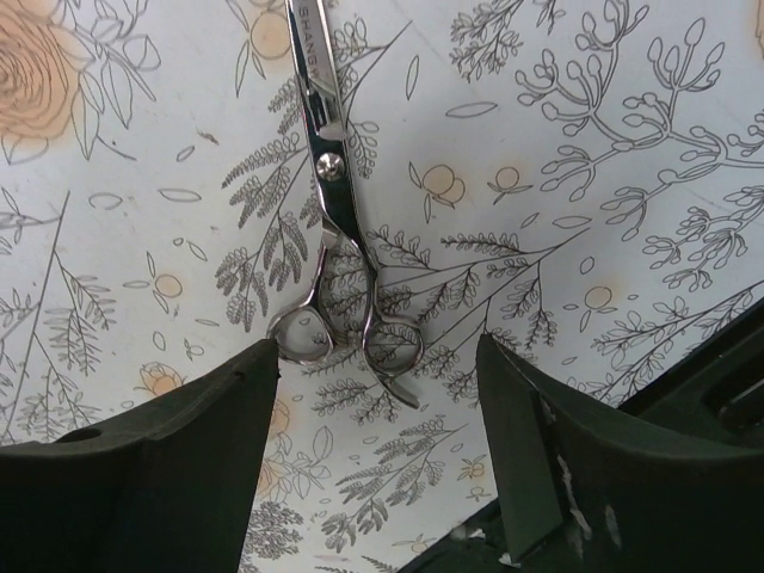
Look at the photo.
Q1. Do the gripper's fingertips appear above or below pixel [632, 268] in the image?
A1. The gripper's fingertips appear below pixel [632, 268] in the image.

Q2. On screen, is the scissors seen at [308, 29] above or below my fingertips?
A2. In the photo, the scissors seen at [308, 29] is above the fingertips.

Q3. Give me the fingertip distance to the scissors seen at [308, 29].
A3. My estimate: 9.4 cm.

